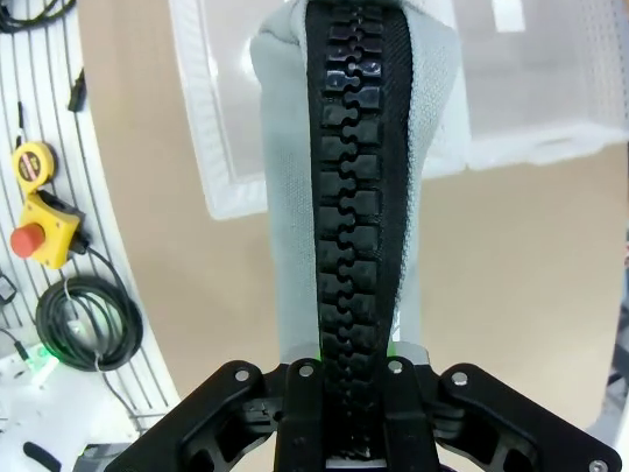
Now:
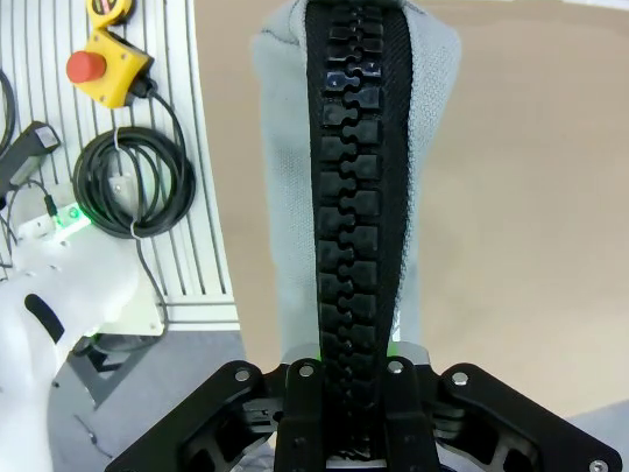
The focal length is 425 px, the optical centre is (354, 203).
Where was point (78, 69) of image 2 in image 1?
[21, 244]
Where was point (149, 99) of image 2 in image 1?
[89, 255]
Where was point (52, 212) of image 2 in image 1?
[24, 356]
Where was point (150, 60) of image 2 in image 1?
[82, 217]
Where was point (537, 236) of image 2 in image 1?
[441, 347]
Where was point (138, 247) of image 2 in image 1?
[104, 377]
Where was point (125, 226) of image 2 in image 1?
[88, 361]
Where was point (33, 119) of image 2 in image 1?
out of view
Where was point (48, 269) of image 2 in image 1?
[35, 416]
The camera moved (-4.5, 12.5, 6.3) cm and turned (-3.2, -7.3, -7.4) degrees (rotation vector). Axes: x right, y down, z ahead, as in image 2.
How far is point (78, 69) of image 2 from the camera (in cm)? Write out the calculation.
In image 1: (21, 244)
Lens distortion: too large to triangulate
Depth ≈ 37.6 cm
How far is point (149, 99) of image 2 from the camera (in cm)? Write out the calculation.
In image 1: (89, 255)
Lens distortion: too large to triangulate
Depth ≈ 48.7 cm
